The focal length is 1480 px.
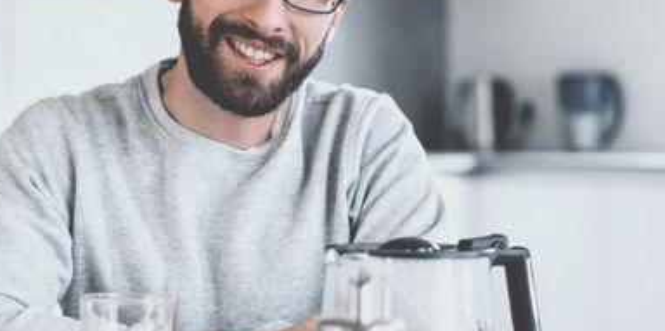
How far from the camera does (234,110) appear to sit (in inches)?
71.5

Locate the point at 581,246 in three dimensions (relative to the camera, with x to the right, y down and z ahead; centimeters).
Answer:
(59, 19, 354)

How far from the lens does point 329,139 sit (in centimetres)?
189

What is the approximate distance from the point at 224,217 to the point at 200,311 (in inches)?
4.8

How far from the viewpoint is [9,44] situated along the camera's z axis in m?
3.48

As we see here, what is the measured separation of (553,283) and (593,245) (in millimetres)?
155

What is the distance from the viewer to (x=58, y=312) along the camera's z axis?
5.33 feet

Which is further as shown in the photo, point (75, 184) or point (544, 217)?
point (544, 217)

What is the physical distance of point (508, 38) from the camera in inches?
171

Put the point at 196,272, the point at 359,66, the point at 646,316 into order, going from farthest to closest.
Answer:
the point at 359,66, the point at 646,316, the point at 196,272

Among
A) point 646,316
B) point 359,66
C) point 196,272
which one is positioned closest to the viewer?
point 196,272

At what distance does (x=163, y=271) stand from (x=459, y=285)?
63cm

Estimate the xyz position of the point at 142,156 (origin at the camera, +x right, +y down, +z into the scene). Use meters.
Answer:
(-0.23, -0.01, 1.81)

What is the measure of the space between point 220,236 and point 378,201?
207mm

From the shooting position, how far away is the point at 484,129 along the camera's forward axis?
4.16 metres

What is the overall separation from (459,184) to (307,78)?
6.23 ft

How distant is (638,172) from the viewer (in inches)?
135

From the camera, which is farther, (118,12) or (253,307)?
(118,12)

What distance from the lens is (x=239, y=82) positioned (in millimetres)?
1774

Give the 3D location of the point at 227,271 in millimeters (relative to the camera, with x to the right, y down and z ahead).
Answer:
(-125, 126, 1772)

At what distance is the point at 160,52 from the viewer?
12.5 feet

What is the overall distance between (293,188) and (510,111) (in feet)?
7.88
